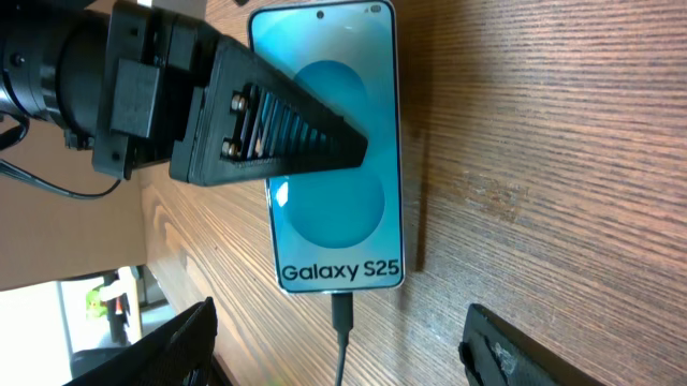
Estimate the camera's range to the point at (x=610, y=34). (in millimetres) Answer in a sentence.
The point at (x=610, y=34) sits about 116 mm away.
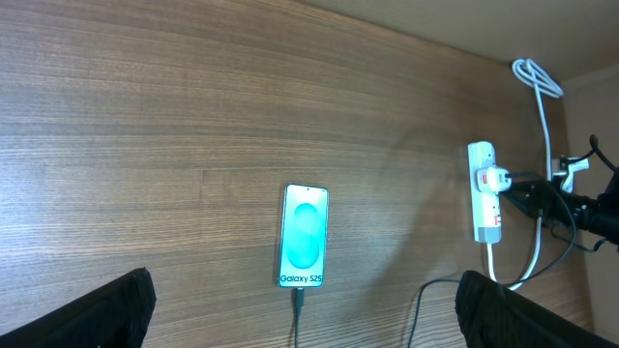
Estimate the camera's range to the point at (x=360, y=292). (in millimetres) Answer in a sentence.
The point at (x=360, y=292) sits about 492 mm away.
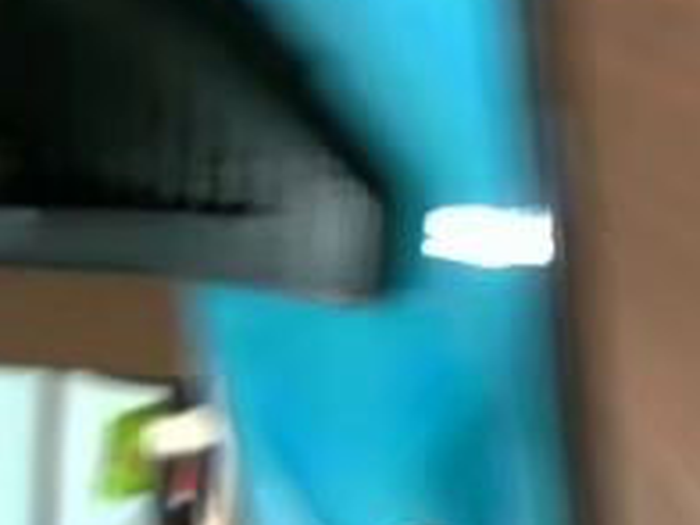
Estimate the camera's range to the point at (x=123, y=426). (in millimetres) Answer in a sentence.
The point at (x=123, y=426) sits about 2832 mm away.
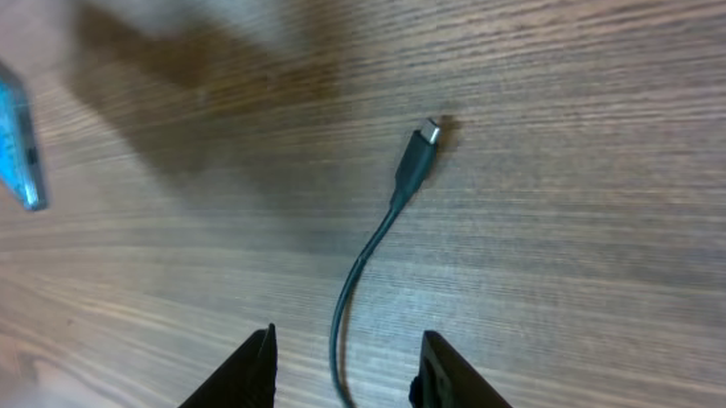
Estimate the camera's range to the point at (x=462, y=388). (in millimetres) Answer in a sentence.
The point at (x=462, y=388) sits about 68 mm away.
